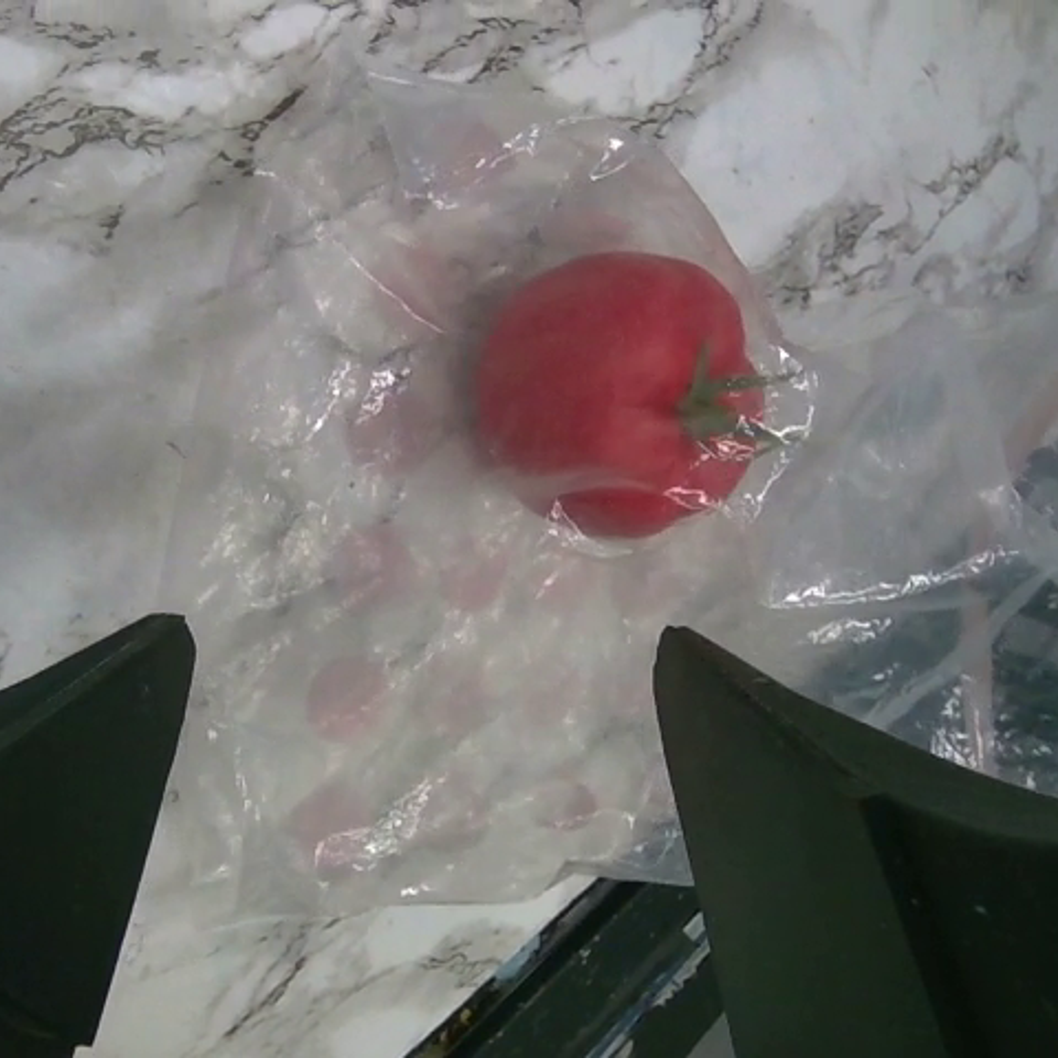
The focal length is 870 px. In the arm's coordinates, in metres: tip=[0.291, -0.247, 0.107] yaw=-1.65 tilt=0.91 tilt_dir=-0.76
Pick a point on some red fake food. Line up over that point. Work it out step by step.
Red fake food: at (618, 386)
Going straight down, the gripper lands at: (202, 555)
Gap right in the image: about 0.084 m
Gap up in the image: about 0.041 m
Image right, in the arm's axes = (cos(yaw), sin(yaw)) = (cos(-1.65), sin(-1.65)) = (-0.079, -0.997)
Image up, in the arm's axes = (-sin(yaw), cos(yaw)) = (0.997, -0.079)
Move = gap right * image right + gap up * image up = 0.084 * (-0.079, -0.997) + 0.041 * (0.997, -0.079) = (0.034, -0.087) m
Target = tip + move = (0.291, -0.247) + (0.034, -0.087) = (0.325, -0.334) m
Distance to move = sqrt(0.034^2 + (-0.087)^2) = 0.093 m
Already lined up (within 0.02 m)? 0.093 >= 0.02, so no
